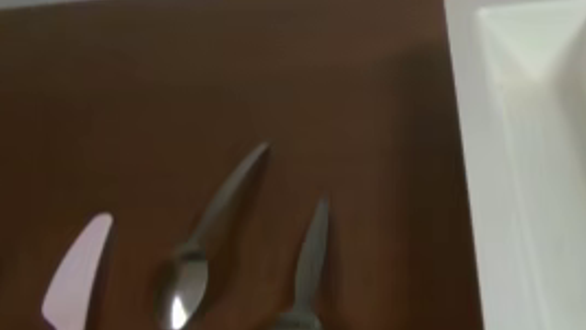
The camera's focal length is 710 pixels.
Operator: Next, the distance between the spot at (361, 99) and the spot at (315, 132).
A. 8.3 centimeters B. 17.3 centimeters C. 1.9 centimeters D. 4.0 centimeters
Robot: D. 4.0 centimeters
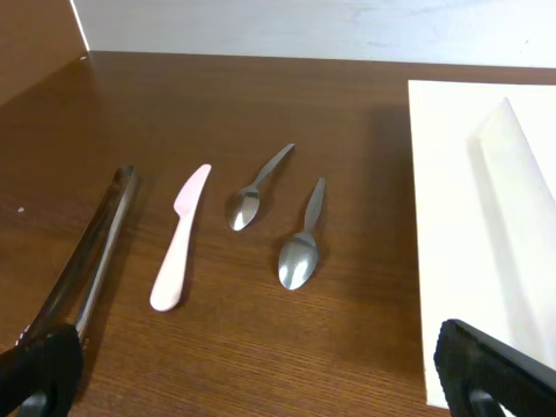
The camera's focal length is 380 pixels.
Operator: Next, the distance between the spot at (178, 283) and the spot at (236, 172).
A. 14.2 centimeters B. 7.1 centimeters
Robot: A. 14.2 centimeters
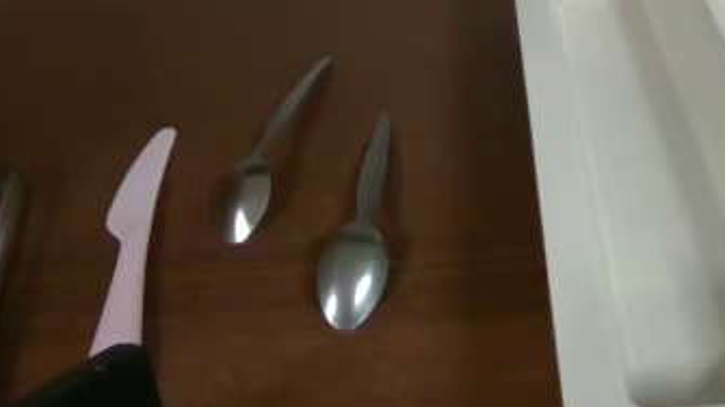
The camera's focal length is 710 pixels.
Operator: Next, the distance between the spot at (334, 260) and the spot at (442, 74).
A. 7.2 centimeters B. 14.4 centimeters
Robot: B. 14.4 centimeters
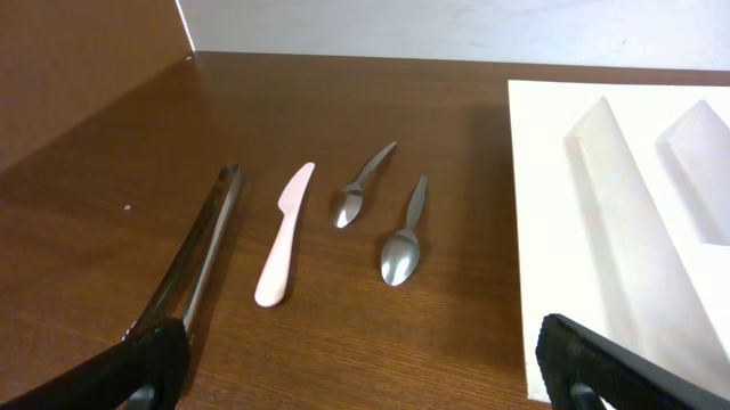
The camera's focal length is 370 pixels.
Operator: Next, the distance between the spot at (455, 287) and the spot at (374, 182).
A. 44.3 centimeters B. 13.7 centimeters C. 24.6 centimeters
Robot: B. 13.7 centimeters
